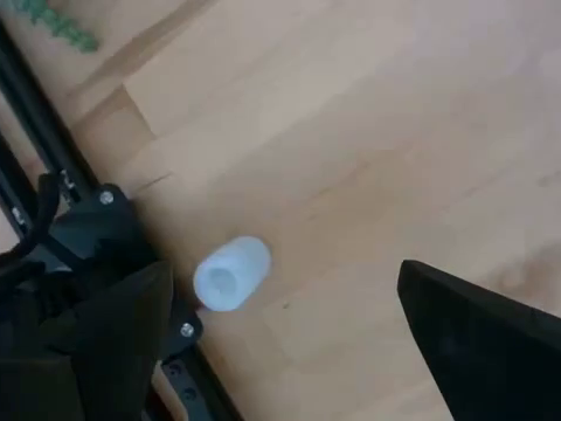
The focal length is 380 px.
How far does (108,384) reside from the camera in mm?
70

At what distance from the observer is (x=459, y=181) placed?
23.4 cm

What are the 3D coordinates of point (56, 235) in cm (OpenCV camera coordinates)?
(-16.1, 1.8, 25.7)

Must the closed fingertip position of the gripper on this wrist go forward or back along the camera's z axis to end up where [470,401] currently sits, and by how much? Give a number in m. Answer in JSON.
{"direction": "back", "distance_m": 0.032}

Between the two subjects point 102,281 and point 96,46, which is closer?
point 102,281

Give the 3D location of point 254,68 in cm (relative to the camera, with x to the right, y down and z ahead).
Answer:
(-1.8, -9.3, 24.8)

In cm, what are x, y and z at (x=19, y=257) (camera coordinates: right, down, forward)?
(-13.7, 2.5, 18.5)

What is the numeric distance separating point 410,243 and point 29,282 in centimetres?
21.3

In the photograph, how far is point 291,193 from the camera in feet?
0.833

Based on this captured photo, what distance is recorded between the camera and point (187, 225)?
27.1 centimetres

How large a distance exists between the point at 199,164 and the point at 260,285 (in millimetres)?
96

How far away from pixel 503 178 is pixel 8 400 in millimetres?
250

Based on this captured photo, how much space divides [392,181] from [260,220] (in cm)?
8.9

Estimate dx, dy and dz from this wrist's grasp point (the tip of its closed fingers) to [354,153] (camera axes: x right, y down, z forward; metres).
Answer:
(0.046, -0.056, 0.134)

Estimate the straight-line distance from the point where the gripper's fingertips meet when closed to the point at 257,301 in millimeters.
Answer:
166

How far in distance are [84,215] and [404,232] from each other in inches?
8.47

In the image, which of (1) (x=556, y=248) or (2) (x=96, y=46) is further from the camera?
(2) (x=96, y=46)

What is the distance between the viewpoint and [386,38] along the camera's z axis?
0.231m

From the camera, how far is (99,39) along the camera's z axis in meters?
0.265

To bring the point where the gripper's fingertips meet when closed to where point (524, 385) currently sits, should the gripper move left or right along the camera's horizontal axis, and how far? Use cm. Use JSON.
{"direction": "right", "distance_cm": 3.9}

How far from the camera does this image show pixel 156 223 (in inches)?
10.86

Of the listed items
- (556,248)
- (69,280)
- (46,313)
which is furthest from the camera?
(556,248)

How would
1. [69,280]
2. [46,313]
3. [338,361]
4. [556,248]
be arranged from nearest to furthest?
1. [46,313]
2. [69,280]
3. [556,248]
4. [338,361]

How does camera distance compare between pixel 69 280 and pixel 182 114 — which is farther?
pixel 182 114

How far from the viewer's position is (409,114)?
0.234m

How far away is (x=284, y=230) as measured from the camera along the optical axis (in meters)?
0.258

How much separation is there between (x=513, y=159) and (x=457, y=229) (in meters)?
0.050
